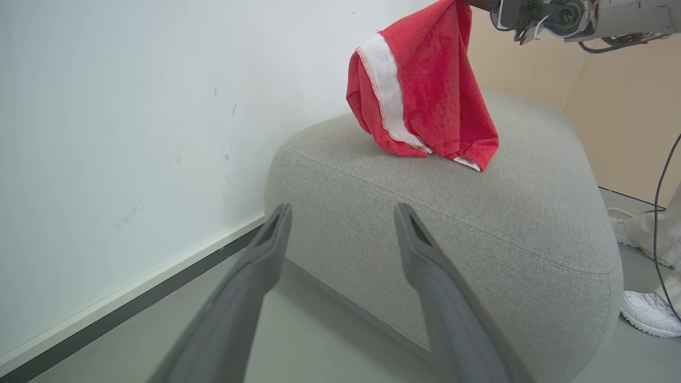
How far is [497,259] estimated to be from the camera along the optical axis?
302 millimetres

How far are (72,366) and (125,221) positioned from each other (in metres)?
0.253

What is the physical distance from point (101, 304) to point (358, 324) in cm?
46.3

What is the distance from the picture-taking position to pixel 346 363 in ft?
1.511

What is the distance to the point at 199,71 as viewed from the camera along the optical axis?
0.422 m

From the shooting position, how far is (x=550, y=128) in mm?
590

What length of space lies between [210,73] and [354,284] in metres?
0.435

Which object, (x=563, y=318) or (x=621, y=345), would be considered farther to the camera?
(x=621, y=345)

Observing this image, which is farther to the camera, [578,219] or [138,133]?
[138,133]

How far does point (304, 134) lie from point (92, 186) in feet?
1.086

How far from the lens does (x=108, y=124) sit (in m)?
0.349

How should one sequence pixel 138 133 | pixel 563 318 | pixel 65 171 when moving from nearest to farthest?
pixel 563 318, pixel 65 171, pixel 138 133

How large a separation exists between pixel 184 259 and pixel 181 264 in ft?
0.033

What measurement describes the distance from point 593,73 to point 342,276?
1.550m

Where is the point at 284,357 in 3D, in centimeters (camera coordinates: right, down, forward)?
(-10.2, 27.7, 45.4)

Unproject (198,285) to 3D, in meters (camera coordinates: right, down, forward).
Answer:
(-0.309, 0.179, 0.549)

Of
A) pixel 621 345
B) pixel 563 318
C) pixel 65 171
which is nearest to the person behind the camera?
pixel 563 318

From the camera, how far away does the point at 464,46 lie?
33.2cm

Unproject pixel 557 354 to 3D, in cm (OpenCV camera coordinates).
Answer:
(25.1, 17.7, 28.6)

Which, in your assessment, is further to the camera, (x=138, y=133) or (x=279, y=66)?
(x=279, y=66)

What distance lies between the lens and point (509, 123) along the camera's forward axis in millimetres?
564

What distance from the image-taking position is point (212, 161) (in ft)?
1.655

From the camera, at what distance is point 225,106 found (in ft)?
1.587
